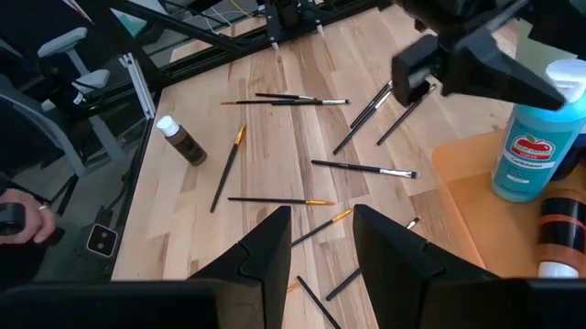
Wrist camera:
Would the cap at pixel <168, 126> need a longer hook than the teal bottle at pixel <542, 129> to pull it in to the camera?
Yes.

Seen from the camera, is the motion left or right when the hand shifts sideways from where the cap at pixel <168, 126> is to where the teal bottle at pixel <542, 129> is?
Right.

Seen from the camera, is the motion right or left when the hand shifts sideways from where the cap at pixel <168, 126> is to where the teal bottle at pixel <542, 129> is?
Right.

